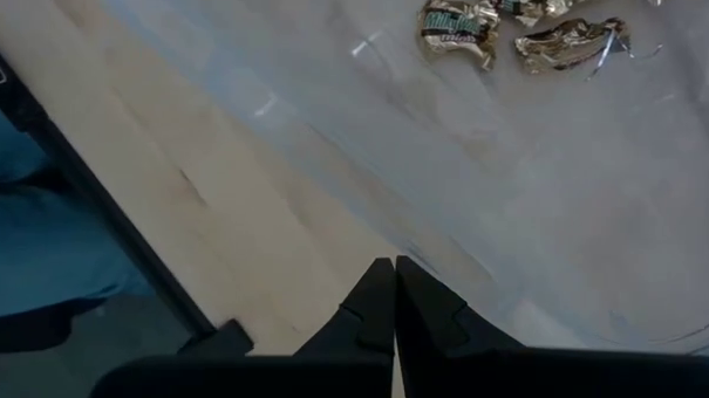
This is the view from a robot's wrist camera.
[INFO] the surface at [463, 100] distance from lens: 218 mm
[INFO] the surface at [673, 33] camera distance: 196 mm
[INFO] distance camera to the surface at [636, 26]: 198 mm
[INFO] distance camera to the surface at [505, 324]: 245 mm
